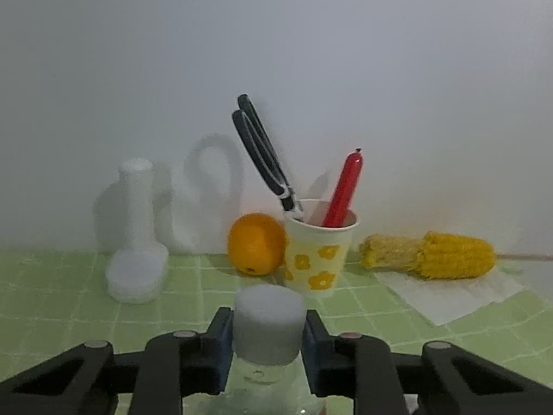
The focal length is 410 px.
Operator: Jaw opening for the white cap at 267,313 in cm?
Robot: ~2 cm
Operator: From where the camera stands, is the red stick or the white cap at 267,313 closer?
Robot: the white cap
